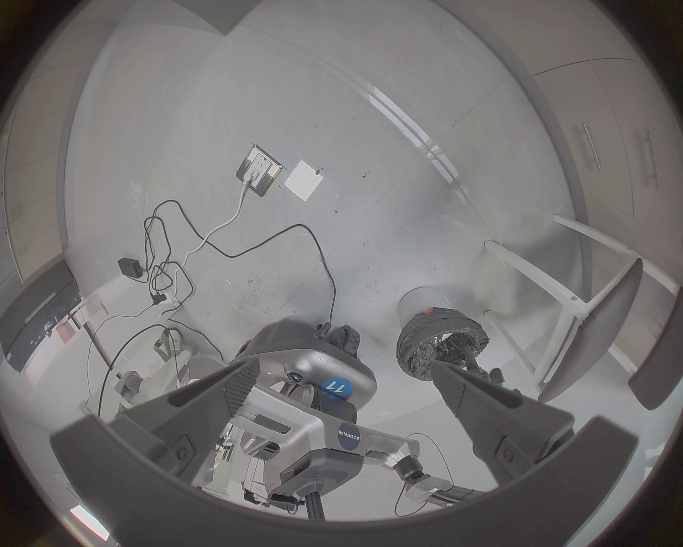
More than 0.84 m between the camera and the surface at x=306, y=355? -> No
Distance between the surface at x=425, y=411 and the surface at x=301, y=225 please
Answer in m. Round it. Digits only. -> 1.50
Along the viewing direction, how far away is the surface at x=448, y=210 (m)? Round it. Digits only. -> 0.51
Tell me which of the surface at x=425, y=411 and the surface at x=361, y=155 sits nearer to the lens. -> surface at x=361, y=155
